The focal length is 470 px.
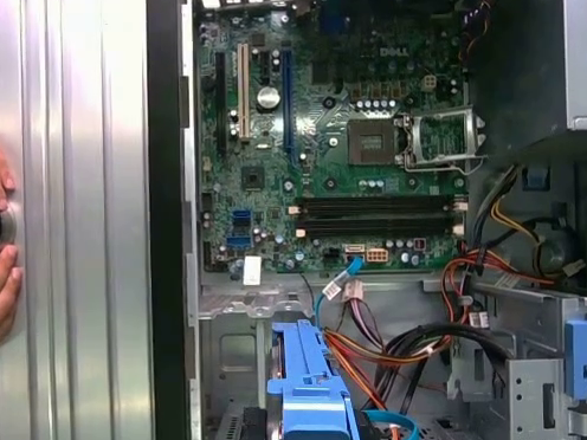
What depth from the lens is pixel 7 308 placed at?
42.4cm

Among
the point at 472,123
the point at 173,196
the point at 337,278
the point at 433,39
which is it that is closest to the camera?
the point at 173,196

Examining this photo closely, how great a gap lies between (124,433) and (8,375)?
5.05 inches

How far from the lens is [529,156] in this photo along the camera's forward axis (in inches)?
15.24

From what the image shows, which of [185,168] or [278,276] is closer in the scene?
[185,168]

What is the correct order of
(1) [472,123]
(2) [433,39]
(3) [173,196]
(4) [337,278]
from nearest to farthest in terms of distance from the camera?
(3) [173,196] → (4) [337,278] → (1) [472,123] → (2) [433,39]

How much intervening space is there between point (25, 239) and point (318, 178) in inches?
11.51

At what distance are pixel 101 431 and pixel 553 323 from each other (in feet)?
1.33

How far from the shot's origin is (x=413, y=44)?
17.50 inches

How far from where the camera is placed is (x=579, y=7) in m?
0.30

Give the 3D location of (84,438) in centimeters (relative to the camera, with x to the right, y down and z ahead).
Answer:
(-20.6, 21.5, 43.8)

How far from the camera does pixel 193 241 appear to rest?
283 millimetres

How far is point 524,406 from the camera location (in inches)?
11.26

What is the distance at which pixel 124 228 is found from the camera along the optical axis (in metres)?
0.45

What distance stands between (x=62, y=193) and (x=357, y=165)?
287 mm

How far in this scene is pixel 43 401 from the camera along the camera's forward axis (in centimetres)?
43.8

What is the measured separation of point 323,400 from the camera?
5.11 inches

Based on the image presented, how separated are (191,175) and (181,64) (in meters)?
0.07

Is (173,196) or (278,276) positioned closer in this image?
(173,196)

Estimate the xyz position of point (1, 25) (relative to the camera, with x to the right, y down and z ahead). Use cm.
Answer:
(-28.6, -19.1, 45.4)

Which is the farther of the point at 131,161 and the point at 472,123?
the point at 131,161

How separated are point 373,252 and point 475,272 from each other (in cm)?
9.2

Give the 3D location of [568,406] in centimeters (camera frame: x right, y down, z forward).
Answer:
(17.0, 11.5, 28.7)
